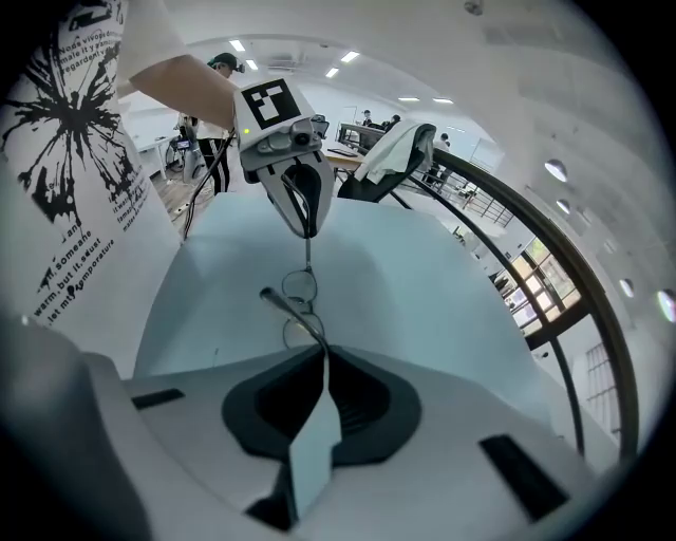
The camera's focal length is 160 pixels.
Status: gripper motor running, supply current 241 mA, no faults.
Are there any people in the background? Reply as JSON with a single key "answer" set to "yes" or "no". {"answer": "yes"}
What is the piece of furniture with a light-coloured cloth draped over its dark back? A chair
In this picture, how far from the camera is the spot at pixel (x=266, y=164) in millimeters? Somewhere near 166 mm.
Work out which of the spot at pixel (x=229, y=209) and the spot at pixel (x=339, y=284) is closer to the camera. The spot at pixel (x=339, y=284) is nearer the lens.
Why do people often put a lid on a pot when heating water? A lid keeps heat in, so the water boils sooner.
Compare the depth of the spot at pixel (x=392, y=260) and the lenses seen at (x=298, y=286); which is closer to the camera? The lenses seen at (x=298, y=286) is in front.
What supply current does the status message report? The reported supply current is 241 mA.
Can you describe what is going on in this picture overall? A fisheye view shows a pale blue table in a bright indoor room with white walls and ceiling lights. A gripper with a black and white marker reaches in from the far side, and thin-framed eyewear is held out over the table. A few people are in the background.
